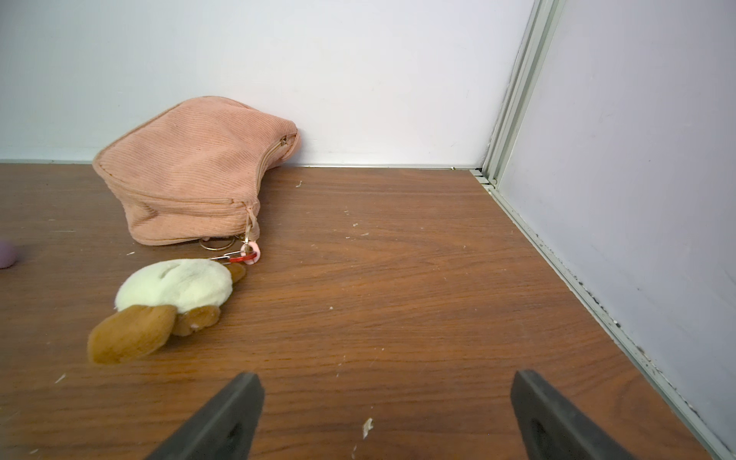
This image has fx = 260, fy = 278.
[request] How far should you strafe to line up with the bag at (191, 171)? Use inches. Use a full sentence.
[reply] The arm's lateral step to align the jaws with the bag at (191, 171) is 8.5 inches to the left.
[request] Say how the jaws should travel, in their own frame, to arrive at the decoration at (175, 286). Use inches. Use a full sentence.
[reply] Shift 6.4 inches to the left, 1.6 inches down and 3.9 inches forward.
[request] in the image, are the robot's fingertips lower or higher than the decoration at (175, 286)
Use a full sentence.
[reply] In the image, the robot's fingertips appear lower than the decoration at (175, 286).
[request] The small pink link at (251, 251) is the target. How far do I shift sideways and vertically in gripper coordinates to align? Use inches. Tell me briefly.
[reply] It's 5.8 inches to the left and 2.4 inches down.
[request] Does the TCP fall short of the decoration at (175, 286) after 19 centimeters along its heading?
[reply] no
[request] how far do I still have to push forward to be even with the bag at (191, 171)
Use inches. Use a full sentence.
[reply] Along the tool axis, the bag at (191, 171) sits beyond the tool tip by 8.8 inches.
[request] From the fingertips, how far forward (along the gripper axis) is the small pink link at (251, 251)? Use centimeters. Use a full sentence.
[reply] The forward offset of the small pink link at (251, 251) from the gripper's fingertips along the approach axis is 18.7 centimeters.
